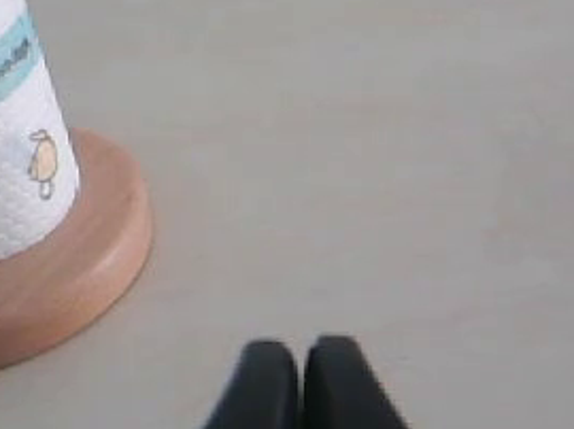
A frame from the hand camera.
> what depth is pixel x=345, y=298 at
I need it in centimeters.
The estimated depth of pixel x=345, y=298 from the camera is 38 centimeters.
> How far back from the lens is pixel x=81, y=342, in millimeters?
Pixel x=81, y=342 has a depth from the camera of 378 millimeters.
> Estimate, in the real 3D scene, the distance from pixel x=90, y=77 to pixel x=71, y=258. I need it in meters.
Pixel x=90, y=77 and pixel x=71, y=258 are 0.16 meters apart.
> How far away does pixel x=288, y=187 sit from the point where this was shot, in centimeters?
The camera sees pixel x=288, y=187 at a depth of 44 centimeters.
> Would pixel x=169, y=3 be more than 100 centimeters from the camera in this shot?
No.
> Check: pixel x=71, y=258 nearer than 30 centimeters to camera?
No.
